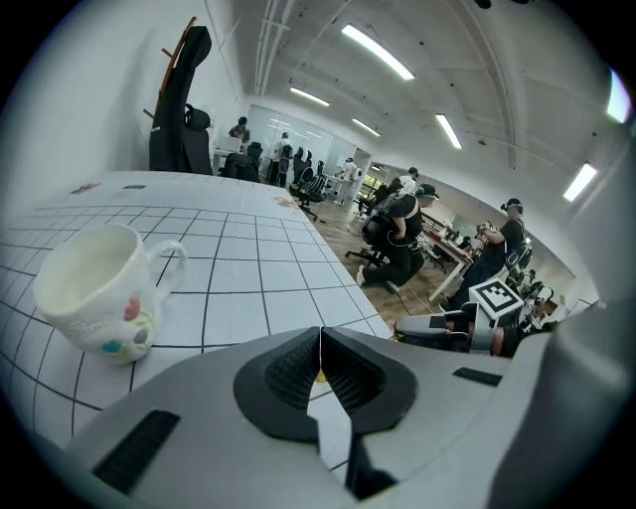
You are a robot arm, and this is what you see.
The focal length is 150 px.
Prompt: If I'm looking through this camera, how far away is the spot at pixel 274,225?
Response: 0.360 m

Prompt: Say the depth of the spot at pixel 333,247.
Response: 2.094 m

Prompt: For the spot at pixel 200,328 and the spot at pixel 311,277, whose distance to the camera is larger?
Response: The spot at pixel 311,277

Prompt: Which is nearer to the camera, would you say: the spot at pixel 209,187 or the spot at pixel 404,163?
Response: The spot at pixel 209,187

Prompt: Compute the depth of the spot at pixel 311,188 in camera coordinates.
Response: 2.307 m

Prompt: How long would a straight line from the spot at pixel 209,187 to the spot at pixel 200,328 be?
Response: 0.522 m

